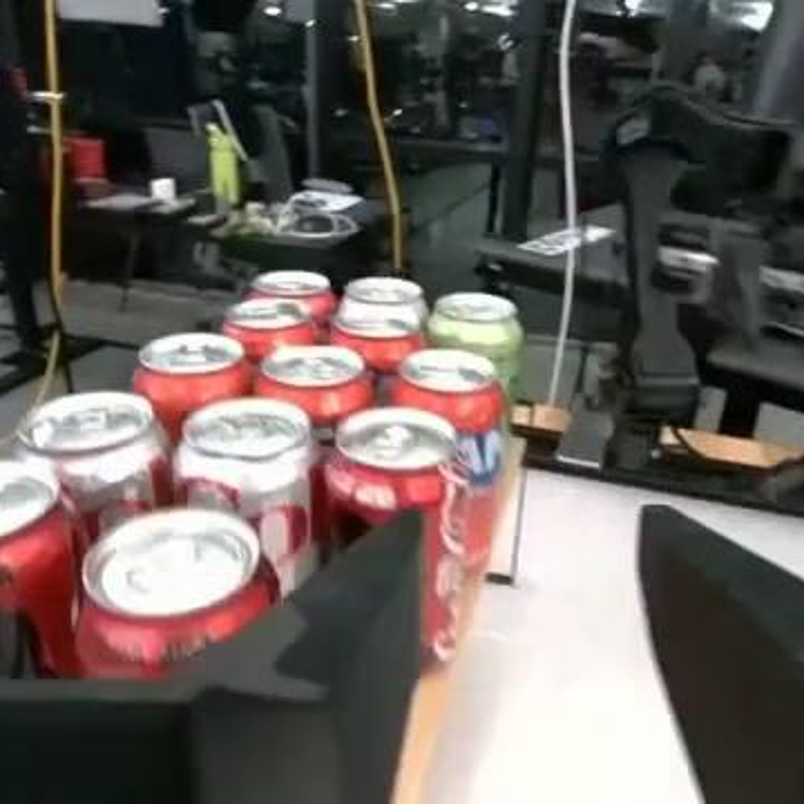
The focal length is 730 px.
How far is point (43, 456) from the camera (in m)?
0.288
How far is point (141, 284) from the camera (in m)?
3.633
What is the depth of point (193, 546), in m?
0.238
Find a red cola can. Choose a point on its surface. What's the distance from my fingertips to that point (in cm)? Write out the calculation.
Where the fingertips would meet: at (528, 535), depth: about 11.0 cm
Red cola can: at (244, 458), depth: about 29.8 cm
Ahead = object depth - fingertip depth = 29.8 - 11.0 = 18.8 cm
Right of the fingertips: about -10.0 cm
Down from the fingertips: about 0.2 cm
Straight-line distance = sqrt(ahead^2 + right^2 + down^2) = sqrt(18.8^2 + (-10.0)^2 + 0.2^2) = 21.3 cm
